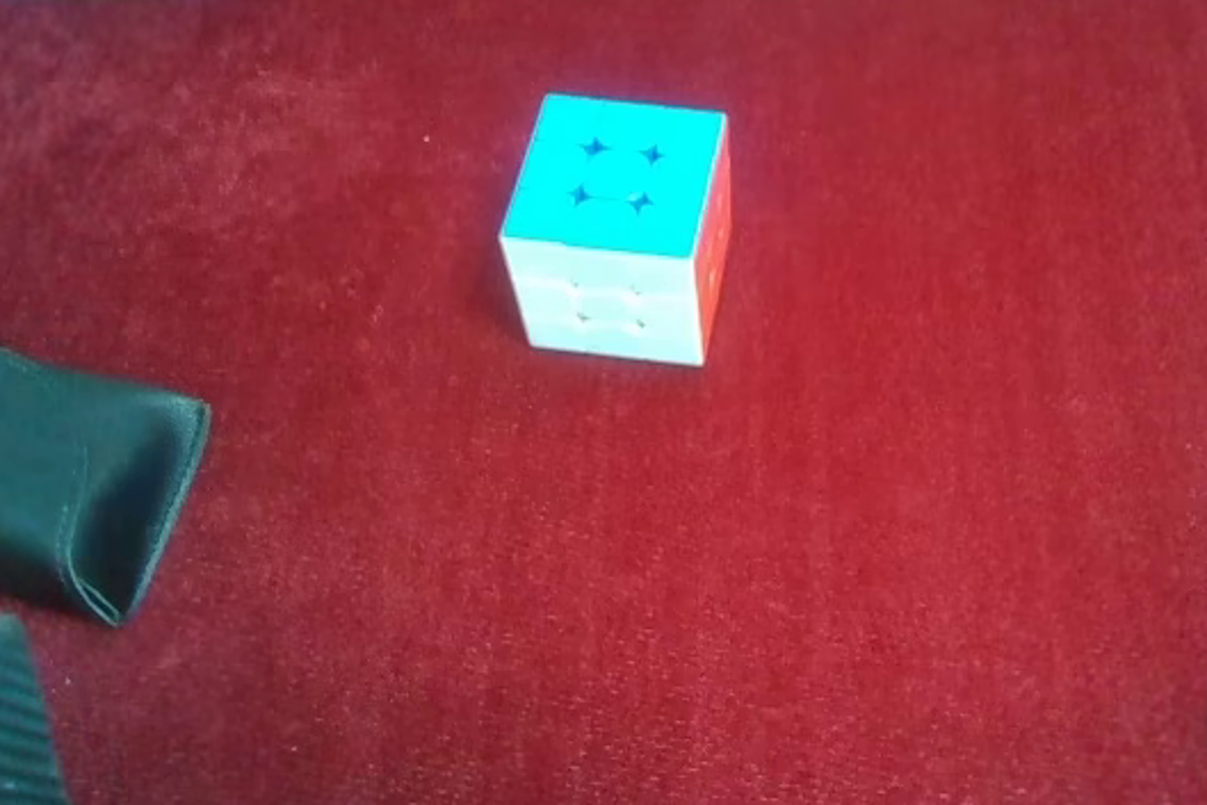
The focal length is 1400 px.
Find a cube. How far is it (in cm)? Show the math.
Location: (617, 224)
Opposite edges: (600, 355), (630, 104)
Apparent span = sqrt((630 - 600)^2 + (355 - 104)^2) = 253 px
Physical span: about 7.6 cm
Distance from the camera = focal length * physical span / apparent span = 1400 * 7.6 / 253 = 42.1 cm
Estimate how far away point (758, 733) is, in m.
0.364
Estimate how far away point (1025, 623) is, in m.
0.378
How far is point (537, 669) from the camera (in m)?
0.375
